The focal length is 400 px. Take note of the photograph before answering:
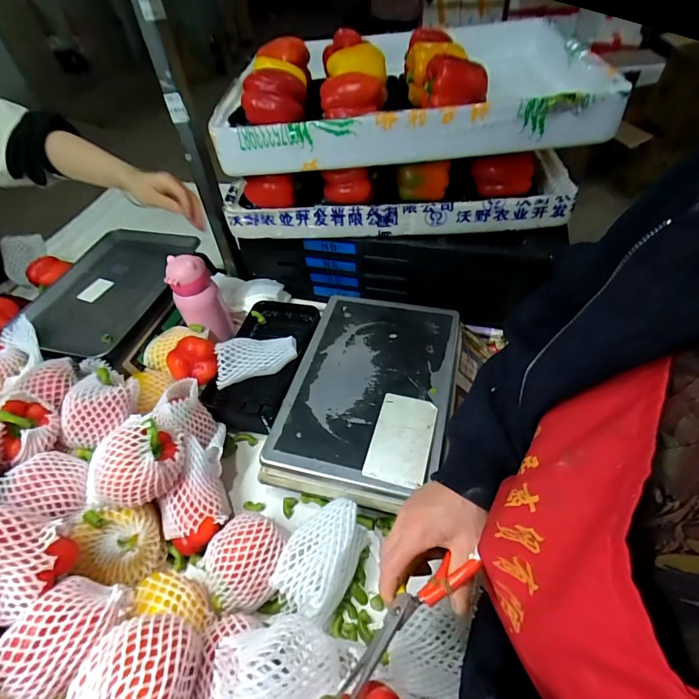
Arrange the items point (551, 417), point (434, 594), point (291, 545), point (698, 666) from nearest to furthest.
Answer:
point (698, 666) < point (551, 417) < point (434, 594) < point (291, 545)

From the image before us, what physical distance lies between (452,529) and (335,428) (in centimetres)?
21.3

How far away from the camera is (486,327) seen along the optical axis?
74.7 centimetres

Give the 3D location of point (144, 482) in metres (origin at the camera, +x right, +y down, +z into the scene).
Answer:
(-0.249, 0.161, 0.488)

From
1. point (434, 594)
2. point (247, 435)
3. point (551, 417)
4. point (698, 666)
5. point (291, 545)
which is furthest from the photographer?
point (247, 435)

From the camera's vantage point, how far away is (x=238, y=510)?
582mm

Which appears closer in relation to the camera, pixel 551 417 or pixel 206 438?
pixel 551 417

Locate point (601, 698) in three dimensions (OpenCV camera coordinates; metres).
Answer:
(0.142, 0.196, 0.225)

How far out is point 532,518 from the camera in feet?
0.936

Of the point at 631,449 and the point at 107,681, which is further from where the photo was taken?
the point at 107,681

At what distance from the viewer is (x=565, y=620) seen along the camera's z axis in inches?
9.30

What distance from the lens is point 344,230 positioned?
0.697 meters

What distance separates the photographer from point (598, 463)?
0.251 m

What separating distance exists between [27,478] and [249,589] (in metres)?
0.299

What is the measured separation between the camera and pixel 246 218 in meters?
0.685

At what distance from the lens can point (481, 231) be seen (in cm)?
68.2

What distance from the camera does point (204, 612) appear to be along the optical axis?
44.3cm

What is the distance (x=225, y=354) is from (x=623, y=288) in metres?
0.519

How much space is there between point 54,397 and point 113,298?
279mm

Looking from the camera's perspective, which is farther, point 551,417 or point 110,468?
point 110,468

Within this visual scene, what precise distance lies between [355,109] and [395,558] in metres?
0.573

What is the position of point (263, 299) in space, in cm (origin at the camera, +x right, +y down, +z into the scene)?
(-16.7, -9.7, 77.7)

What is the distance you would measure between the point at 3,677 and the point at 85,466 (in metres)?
0.228
